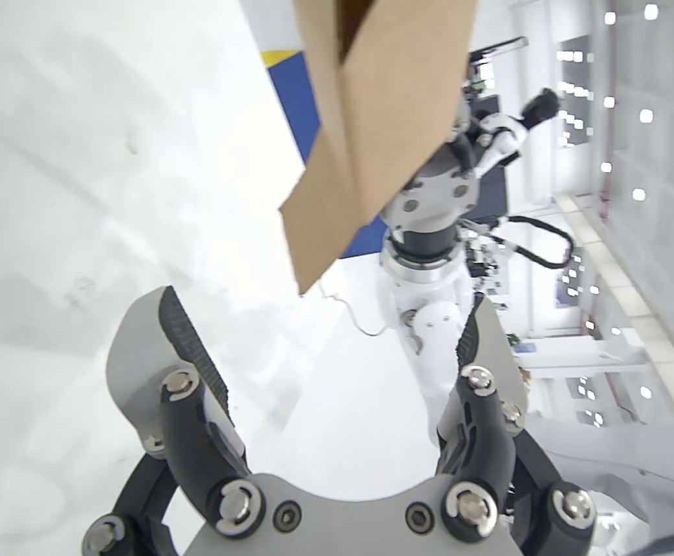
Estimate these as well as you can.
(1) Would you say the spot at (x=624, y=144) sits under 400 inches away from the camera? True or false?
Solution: True
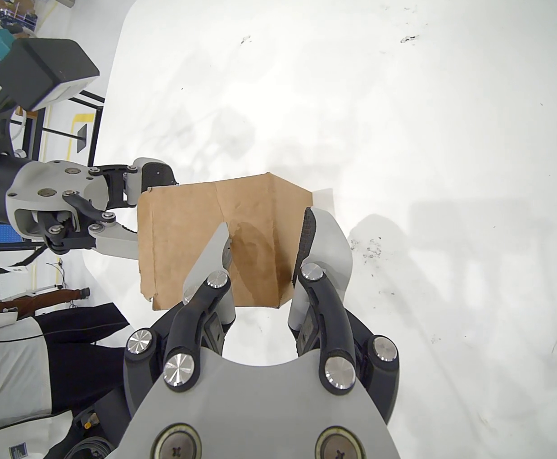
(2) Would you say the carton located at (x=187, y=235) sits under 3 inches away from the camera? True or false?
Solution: False
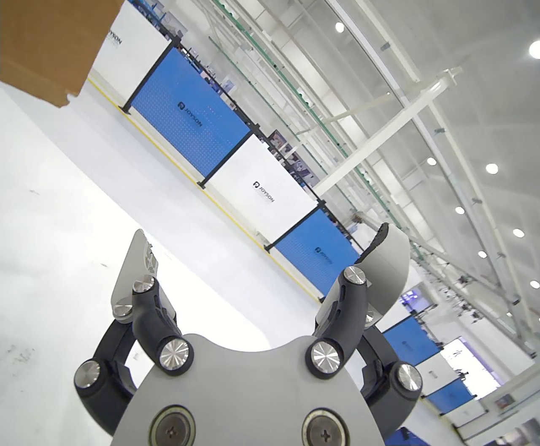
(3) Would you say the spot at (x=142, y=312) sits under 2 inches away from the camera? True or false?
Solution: False
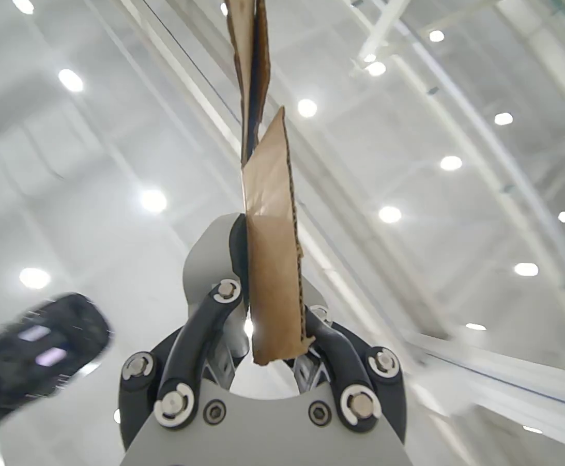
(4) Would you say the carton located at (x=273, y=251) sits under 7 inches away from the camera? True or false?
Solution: True
